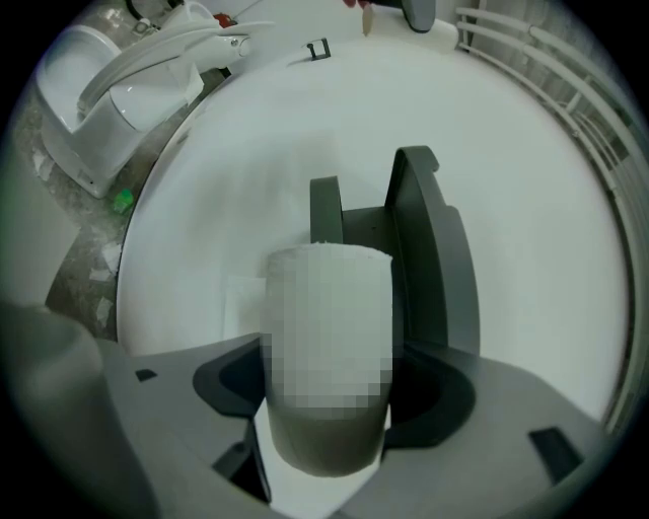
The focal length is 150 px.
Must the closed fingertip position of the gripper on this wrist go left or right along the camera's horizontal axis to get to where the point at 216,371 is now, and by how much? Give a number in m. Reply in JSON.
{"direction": "left", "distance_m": 0.030}

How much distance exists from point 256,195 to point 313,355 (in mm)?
240

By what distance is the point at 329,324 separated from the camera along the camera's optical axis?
0.060m

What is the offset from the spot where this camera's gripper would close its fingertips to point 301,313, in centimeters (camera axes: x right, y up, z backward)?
(-0.3, 2.9, 4.4)

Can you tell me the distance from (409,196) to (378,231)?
65 mm

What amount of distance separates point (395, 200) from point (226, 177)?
289mm

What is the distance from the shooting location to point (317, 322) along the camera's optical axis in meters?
0.060

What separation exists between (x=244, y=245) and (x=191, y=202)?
7.21 inches

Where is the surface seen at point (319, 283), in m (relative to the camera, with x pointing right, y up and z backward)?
(-0.003, -0.011, -0.063)

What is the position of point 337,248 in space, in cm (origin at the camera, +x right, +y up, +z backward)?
(0.5, 0.4, -6.6)

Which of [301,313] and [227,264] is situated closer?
[301,313]

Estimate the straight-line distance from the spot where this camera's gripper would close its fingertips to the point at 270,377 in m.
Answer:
0.050

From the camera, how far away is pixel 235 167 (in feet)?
0.787

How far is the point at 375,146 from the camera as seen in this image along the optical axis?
0.213m

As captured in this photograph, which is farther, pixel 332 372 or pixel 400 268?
pixel 400 268

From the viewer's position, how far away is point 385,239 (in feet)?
0.551

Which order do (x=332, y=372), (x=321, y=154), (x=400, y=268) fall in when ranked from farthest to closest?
(x=321, y=154), (x=400, y=268), (x=332, y=372)

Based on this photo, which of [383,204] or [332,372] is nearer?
[332,372]

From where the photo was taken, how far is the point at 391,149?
0.207 meters

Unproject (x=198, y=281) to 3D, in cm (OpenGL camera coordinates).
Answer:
(-20.5, -3.8, -20.2)

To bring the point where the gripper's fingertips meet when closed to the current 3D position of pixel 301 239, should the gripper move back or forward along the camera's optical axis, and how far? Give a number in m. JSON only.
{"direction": "forward", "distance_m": 0.089}

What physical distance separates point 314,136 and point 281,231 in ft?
0.611

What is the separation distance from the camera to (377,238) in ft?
0.558

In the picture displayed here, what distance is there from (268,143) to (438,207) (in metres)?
0.306

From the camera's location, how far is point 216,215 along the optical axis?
0.733 ft

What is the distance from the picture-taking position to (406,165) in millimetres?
100

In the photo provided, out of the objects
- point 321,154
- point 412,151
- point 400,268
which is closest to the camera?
point 412,151
